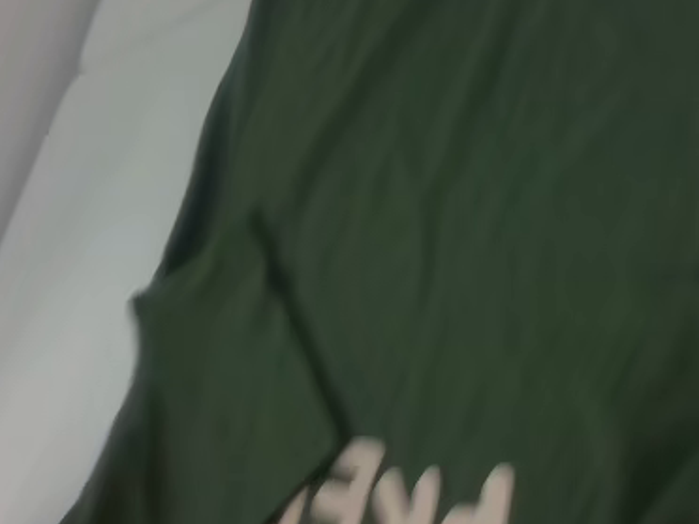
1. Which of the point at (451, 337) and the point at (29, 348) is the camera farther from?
point at (29, 348)
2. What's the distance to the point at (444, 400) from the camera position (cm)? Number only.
41.0
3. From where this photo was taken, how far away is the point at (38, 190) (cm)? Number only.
94.4
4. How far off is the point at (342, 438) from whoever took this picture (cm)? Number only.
45.1
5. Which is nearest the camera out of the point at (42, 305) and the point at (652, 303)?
point at (652, 303)
